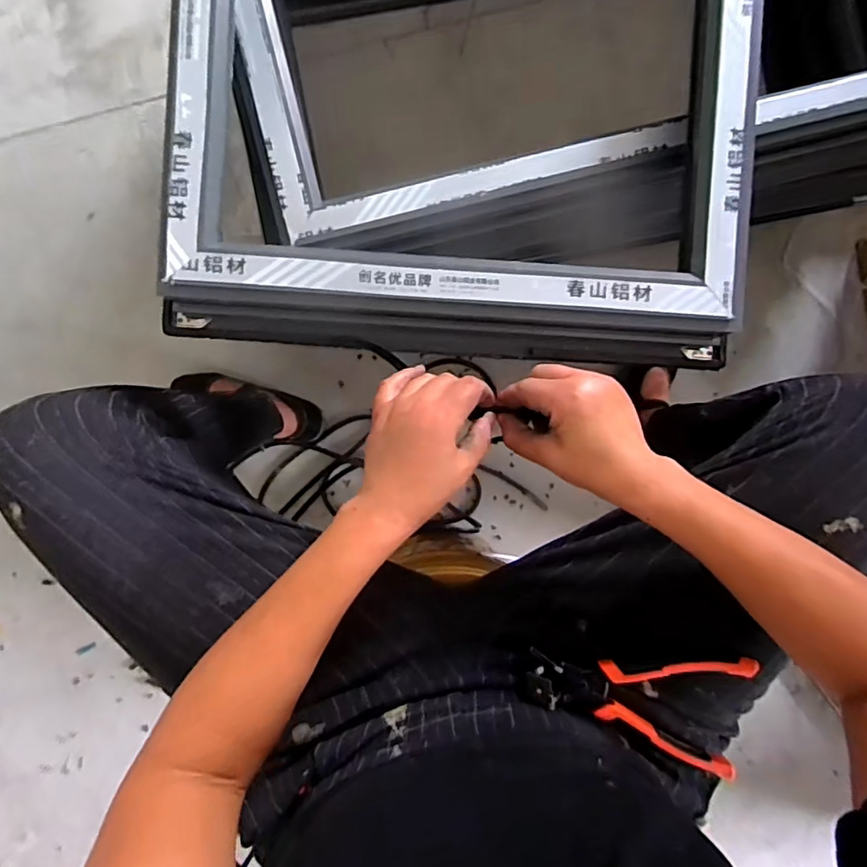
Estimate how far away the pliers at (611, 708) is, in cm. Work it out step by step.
Opposite edges: (530, 649), (734, 776)
Physical span across the line of sight ≈ 18.9 cm
Apparent span = sqrt((734 - 530)^2 + (776 - 649)^2) = 240 px
Focal length ≈ 540 px
Distance = focal length * physical span / apparent span = 540 * 18.9 / 240 = 42.5 cm
